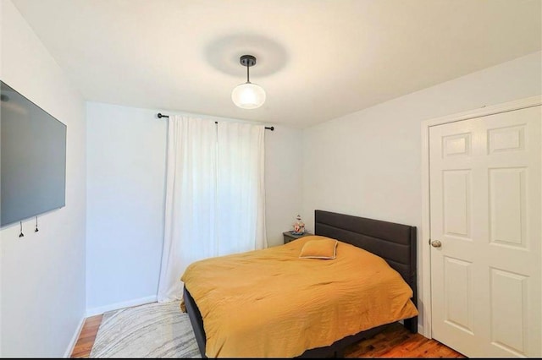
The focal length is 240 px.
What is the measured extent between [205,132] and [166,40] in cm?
181

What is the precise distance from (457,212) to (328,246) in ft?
4.19

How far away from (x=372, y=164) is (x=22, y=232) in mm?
3106

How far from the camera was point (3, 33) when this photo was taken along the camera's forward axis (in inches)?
46.6

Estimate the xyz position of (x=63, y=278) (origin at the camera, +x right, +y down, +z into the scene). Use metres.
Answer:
(-1.70, 0.81, 1.96)

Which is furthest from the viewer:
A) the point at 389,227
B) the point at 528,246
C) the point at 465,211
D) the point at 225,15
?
the point at 389,227

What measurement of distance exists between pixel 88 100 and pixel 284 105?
2302mm

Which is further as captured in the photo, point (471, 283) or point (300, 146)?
point (300, 146)

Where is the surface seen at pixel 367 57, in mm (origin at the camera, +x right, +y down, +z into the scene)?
(732, -930, 1807)

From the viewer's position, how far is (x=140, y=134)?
3.08 meters

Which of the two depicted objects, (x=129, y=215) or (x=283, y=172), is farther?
(x=283, y=172)

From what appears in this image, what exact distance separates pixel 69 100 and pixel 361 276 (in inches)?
122

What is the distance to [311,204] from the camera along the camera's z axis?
400 centimetres

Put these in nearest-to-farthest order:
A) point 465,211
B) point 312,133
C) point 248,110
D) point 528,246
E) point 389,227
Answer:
point 528,246 < point 465,211 < point 389,227 < point 248,110 < point 312,133

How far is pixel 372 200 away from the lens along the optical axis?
2.91 metres

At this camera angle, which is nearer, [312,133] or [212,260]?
[212,260]

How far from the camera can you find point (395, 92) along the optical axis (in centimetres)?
250

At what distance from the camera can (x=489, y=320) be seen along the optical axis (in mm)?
1827

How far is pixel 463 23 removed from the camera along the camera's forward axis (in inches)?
56.1

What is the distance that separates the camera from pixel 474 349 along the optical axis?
1.65m

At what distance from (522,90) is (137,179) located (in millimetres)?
3869

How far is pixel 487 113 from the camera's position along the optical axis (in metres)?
1.93

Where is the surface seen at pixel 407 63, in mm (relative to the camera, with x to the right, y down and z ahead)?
(1088, -927, 1904)
